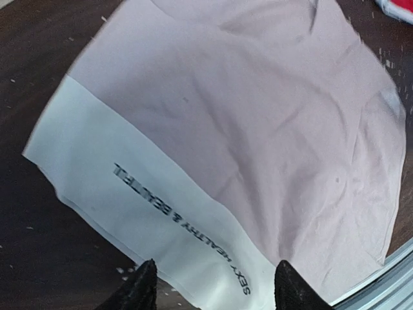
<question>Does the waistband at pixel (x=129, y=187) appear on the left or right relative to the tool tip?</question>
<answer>left</answer>
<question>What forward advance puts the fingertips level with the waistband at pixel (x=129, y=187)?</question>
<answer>about 5.6 cm</answer>
